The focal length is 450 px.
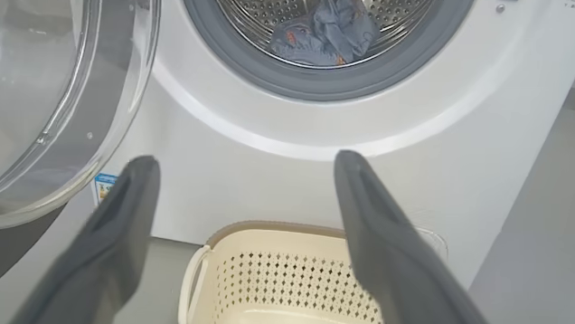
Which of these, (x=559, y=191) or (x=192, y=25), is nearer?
(x=192, y=25)

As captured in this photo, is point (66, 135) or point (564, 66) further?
point (564, 66)

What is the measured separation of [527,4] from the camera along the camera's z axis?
17.37 inches

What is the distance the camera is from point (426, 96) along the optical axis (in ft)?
1.70

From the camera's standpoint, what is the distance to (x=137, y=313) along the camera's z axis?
604mm

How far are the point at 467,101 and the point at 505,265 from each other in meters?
0.37

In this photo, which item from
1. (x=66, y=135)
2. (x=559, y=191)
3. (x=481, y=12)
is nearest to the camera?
(x=66, y=135)

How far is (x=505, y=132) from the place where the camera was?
0.52m

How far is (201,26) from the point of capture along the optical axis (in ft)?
1.59

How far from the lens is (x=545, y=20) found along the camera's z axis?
436mm

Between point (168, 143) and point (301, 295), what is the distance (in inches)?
10.62

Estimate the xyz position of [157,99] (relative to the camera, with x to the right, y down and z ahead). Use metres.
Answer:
(-0.158, -0.075, 0.526)

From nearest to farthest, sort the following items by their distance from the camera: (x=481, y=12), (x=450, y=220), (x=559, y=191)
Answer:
(x=481, y=12) → (x=450, y=220) → (x=559, y=191)

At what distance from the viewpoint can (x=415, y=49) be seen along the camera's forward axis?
48.2cm

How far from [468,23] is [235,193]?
35.5cm

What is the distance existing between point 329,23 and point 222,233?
0.31 m

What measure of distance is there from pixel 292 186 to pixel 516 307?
0.39 m

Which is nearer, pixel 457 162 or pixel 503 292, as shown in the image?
pixel 457 162

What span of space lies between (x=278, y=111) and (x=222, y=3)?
154 mm

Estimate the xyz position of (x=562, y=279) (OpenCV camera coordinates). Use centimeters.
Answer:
(43.5, 18.3, 75.1)

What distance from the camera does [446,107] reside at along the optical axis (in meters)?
0.52

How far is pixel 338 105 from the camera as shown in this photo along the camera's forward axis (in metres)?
0.54

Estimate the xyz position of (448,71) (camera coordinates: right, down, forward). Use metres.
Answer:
(0.182, -0.101, 0.496)
